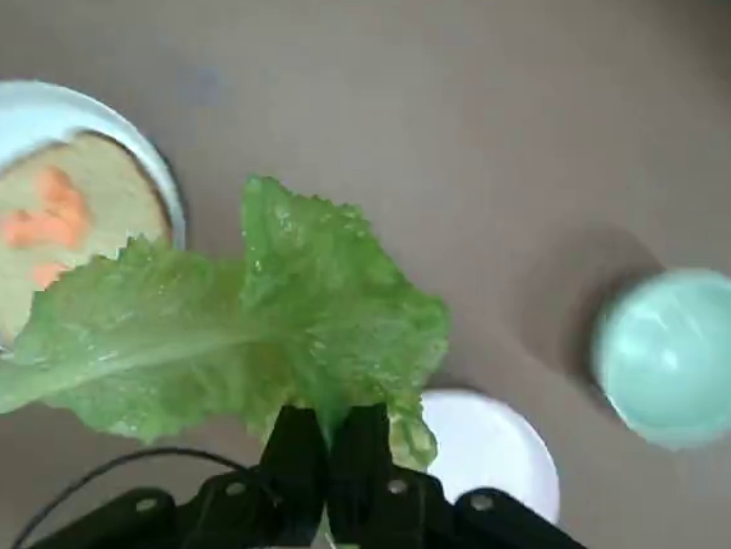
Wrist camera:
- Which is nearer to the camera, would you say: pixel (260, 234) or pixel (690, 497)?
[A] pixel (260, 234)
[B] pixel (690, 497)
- [A]
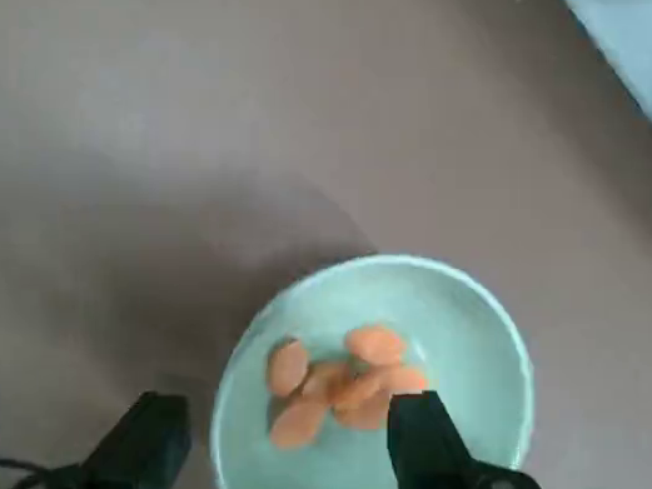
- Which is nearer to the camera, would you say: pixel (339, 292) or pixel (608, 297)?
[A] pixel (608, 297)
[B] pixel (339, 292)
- [B]
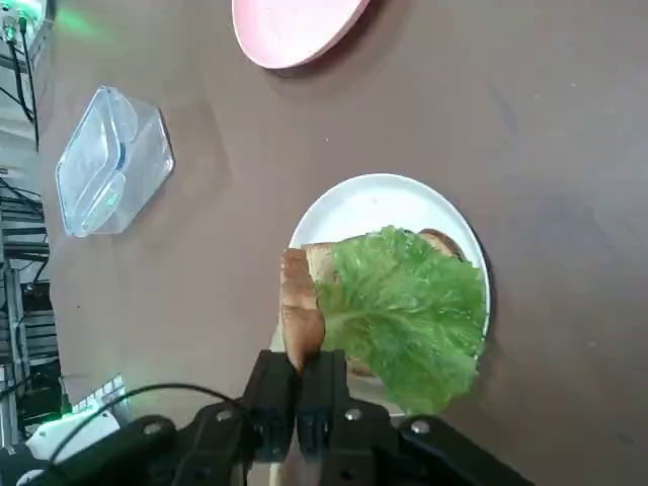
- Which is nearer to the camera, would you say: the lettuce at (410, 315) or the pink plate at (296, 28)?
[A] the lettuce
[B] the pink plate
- [A]
